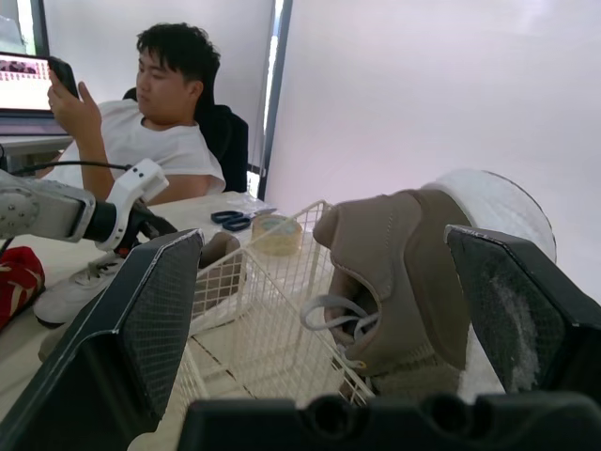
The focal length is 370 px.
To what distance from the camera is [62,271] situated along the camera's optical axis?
547 millimetres

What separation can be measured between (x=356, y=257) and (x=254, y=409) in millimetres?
146

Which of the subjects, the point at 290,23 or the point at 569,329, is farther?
the point at 290,23

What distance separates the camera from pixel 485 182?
0.198 metres

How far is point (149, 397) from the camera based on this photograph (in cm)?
6.7

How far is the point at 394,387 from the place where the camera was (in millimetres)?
217

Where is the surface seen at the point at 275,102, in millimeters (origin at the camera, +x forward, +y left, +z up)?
(1132, 67, 369)

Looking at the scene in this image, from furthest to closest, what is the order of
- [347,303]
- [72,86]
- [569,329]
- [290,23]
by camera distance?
[290,23], [72,86], [347,303], [569,329]

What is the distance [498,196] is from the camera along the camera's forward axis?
0.188m

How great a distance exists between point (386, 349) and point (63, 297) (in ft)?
1.404

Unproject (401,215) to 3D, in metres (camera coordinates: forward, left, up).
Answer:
(0.192, -0.055, 0.003)

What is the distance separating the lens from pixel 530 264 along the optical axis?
0.231 ft

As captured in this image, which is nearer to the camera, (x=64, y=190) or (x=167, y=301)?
(x=167, y=301)

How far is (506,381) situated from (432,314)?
4.40 inches

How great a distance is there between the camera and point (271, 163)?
121.2cm

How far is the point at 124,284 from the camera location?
68 millimetres

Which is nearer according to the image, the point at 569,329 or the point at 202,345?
the point at 569,329

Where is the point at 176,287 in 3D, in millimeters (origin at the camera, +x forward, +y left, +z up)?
(83, 28, -15)

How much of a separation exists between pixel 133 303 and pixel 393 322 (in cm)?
15.2

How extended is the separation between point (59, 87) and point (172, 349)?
841mm

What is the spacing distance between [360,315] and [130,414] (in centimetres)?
17.4

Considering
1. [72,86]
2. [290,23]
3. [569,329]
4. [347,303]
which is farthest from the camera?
[290,23]

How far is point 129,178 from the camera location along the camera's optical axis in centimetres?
44.0
